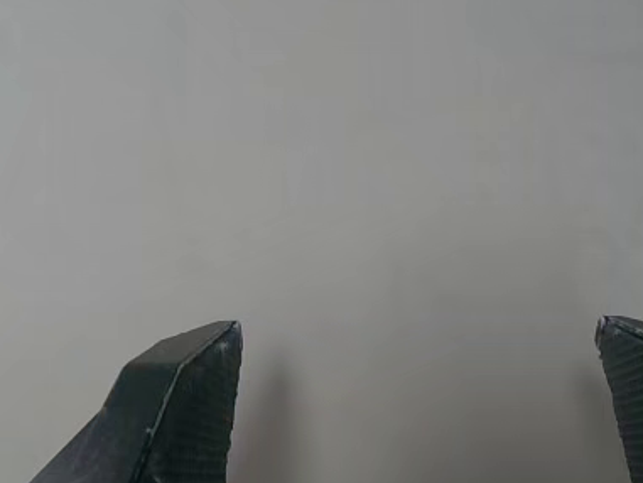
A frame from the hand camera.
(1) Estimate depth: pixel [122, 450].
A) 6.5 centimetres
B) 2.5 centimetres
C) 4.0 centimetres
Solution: A
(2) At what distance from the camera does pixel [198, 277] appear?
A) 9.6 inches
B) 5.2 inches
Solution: B
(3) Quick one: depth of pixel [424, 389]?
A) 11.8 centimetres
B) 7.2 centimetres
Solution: A
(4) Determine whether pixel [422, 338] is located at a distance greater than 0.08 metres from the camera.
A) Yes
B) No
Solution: A
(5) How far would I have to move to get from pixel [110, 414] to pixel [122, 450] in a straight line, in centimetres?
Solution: 0.5 centimetres.
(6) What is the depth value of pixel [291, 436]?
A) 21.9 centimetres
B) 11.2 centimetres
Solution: B
